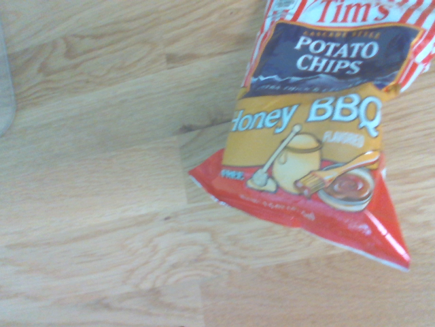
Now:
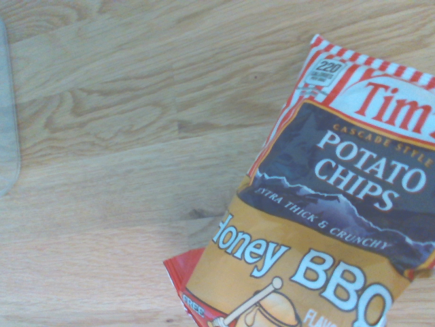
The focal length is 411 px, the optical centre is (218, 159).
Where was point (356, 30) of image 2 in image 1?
out of view
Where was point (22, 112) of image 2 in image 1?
[15, 60]
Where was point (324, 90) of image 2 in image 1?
[290, 12]
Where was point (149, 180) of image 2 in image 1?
[142, 107]
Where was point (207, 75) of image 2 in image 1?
[189, 15]
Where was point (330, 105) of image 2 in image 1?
[297, 20]
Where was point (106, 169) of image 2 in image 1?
[101, 102]
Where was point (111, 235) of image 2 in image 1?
[110, 157]
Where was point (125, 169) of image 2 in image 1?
[119, 100]
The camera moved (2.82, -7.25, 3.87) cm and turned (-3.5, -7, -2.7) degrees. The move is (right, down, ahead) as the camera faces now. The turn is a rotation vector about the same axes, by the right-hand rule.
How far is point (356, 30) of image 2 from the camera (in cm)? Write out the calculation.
Match in image 1: out of view, so can't triangulate
Estimated depth ~ 23.2 cm
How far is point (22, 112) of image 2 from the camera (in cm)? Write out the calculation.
Match in image 1: (15, 60)
Lens distortion: small
With the camera's turn undone = (15, 60) rotated by (3.5, 7, 2.7) degrees = (77, 31)
Shift in y = 31 - 112 = -81 px
Pixels from centre = 31 - 159 = -128 px
Depth = (focal length * move down - pixels from centre * move ahead) / shift = (411 * (-7.25) - (-128) * 3.87) / (-81) = (-2979.75 - (-495.36)) / (-81) = -2484.39 / (-81) = 30.7 cm
